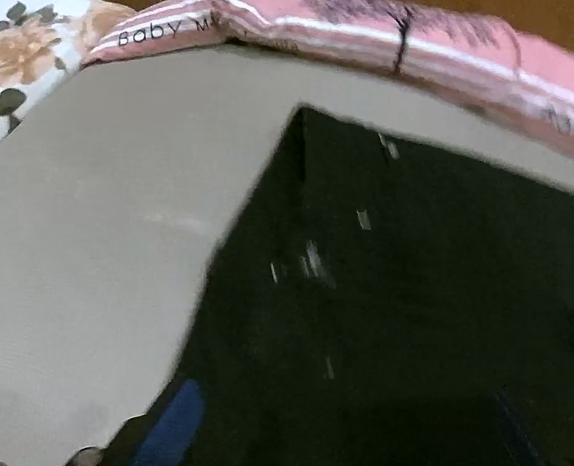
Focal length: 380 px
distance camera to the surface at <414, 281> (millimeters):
238
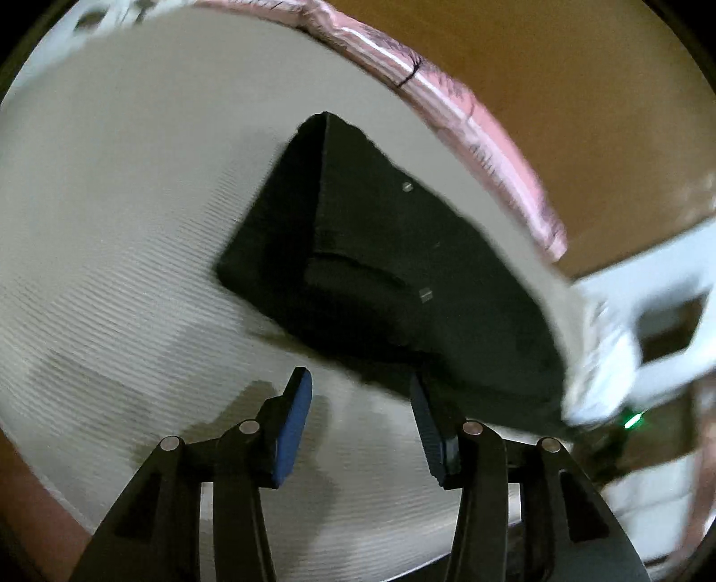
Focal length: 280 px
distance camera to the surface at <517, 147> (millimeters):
582
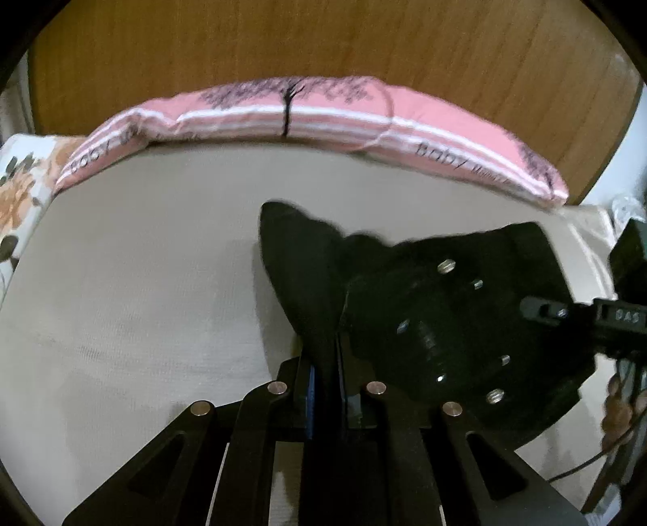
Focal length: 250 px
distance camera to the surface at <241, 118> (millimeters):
272
